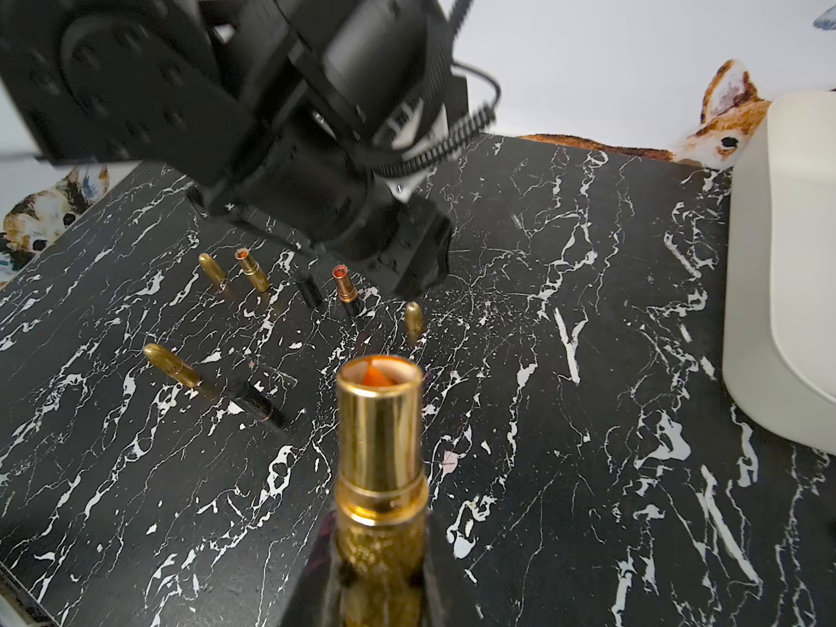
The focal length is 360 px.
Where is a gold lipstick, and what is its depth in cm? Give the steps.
Pixel: (387, 536)
Edges: (335, 497), (428, 497)
Size in the image = 428 - 335 = 93 px
Physical size ≈ 1.9 cm
Distance from the camera = focal length · physical size / size in the image = 360 · 1.9 / 93 = 7.4 cm
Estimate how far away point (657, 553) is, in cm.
26.9
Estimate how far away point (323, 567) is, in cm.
6.8
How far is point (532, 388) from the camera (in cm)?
34.5
